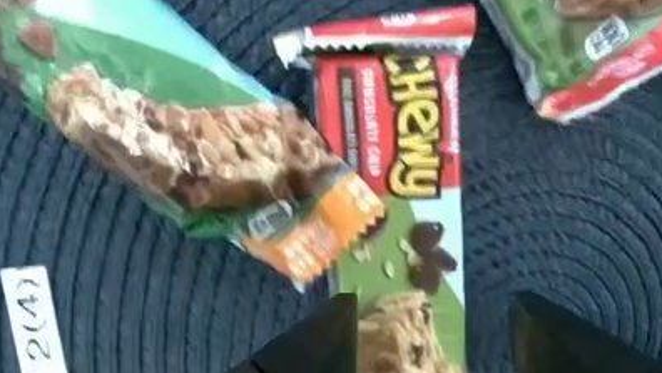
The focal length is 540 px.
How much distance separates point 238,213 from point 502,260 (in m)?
0.071

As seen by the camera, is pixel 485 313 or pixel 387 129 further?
pixel 485 313

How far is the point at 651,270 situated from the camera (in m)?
0.146

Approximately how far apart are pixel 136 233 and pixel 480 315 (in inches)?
3.49

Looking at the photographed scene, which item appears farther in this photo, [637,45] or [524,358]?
[637,45]

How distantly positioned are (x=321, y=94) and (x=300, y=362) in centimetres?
6.1

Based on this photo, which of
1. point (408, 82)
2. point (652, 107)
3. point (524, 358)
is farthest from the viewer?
point (652, 107)

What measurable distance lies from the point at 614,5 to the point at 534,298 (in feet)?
0.234

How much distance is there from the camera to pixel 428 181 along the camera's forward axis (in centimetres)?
11.9

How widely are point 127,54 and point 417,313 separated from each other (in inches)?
3.19

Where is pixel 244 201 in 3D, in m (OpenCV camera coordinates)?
(-0.017, 0.003, 0.115)

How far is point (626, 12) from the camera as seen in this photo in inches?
4.73

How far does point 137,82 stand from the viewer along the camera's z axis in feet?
0.361

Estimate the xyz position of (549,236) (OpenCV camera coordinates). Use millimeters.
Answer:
(59, 14, 141)

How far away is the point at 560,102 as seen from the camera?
121mm

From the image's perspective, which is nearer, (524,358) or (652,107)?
(524,358)

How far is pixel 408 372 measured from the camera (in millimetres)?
125

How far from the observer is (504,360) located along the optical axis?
0.144m

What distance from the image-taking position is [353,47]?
0.376 ft

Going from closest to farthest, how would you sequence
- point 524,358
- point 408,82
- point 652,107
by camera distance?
point 524,358
point 408,82
point 652,107

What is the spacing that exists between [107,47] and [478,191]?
0.291ft

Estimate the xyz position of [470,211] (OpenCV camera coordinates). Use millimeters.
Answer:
(36, 7, 137)

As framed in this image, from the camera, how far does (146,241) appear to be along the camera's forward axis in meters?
0.128
